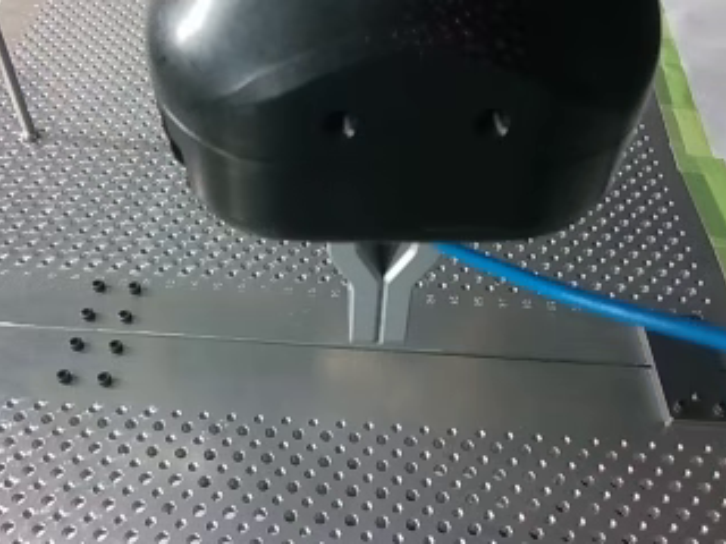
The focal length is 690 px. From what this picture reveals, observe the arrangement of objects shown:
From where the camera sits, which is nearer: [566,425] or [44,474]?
[44,474]

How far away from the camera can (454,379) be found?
52.7 cm

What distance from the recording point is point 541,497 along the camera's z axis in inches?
18.39

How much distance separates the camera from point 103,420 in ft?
1.593

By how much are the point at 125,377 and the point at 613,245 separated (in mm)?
433

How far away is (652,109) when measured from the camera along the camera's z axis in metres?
0.778

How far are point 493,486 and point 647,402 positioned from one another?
14.2 cm

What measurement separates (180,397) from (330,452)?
119mm

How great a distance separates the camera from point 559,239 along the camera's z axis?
2.084 ft

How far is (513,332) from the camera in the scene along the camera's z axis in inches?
22.06

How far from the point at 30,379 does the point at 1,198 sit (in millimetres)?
215

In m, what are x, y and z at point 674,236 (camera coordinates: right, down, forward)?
(0.282, -0.032, 0.645)

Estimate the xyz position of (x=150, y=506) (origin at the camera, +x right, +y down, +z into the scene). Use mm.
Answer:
(-139, 155, 444)

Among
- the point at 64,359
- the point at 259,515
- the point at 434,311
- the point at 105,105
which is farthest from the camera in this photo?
the point at 105,105

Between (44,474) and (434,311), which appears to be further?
(434,311)

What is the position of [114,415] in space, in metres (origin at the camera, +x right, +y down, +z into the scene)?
(-0.179, 0.104, 0.487)

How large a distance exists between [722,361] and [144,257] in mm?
479

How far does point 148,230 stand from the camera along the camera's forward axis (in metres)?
0.614

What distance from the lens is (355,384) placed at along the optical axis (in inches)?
20.38

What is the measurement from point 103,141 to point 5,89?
150 mm

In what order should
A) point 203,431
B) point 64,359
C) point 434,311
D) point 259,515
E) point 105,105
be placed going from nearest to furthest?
point 259,515
point 203,431
point 64,359
point 434,311
point 105,105

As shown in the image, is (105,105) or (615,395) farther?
(105,105)

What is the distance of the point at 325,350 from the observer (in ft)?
1.763
